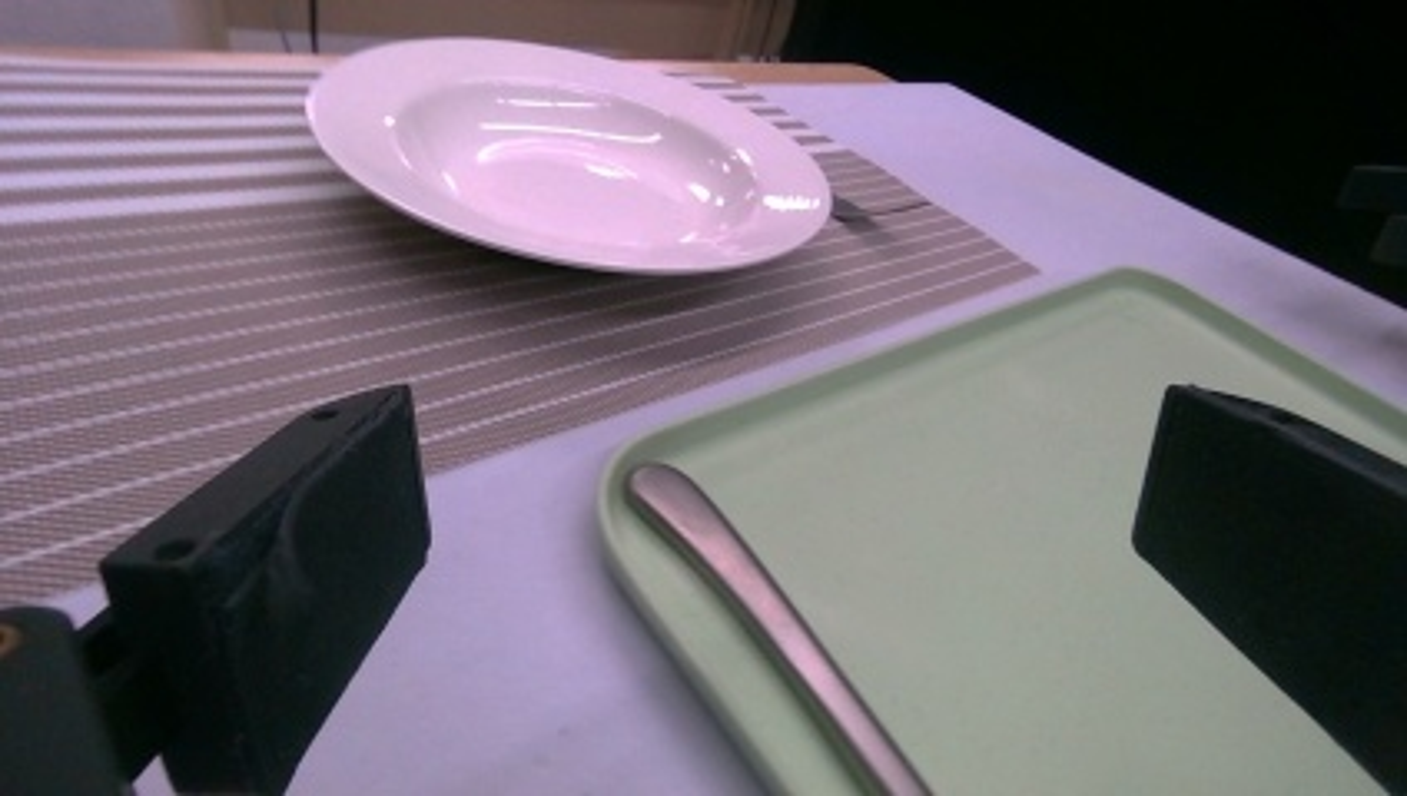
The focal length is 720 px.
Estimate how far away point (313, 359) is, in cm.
21.6
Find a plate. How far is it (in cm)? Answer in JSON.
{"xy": [545, 147], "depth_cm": 34.4}
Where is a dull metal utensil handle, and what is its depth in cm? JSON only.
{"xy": [671, 502], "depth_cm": 19.4}
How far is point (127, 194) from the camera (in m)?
0.25
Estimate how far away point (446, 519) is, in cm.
18.6
